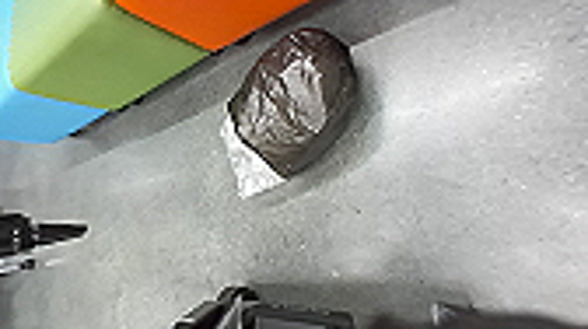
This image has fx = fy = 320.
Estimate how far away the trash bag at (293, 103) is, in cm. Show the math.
Physical size ≈ 31.3 cm
Edge pixels: (252, 150), (345, 46)
Apparent size = sqrt((345 - 252)^2 + (150 - 46)^2) = 140 px
Distance from the camera = focal length * physical size / apparent size = 320 * 31.3 / 140 = 71.5 cm
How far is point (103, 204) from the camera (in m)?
1.50
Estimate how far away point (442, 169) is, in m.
0.71
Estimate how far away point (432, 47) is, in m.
0.75
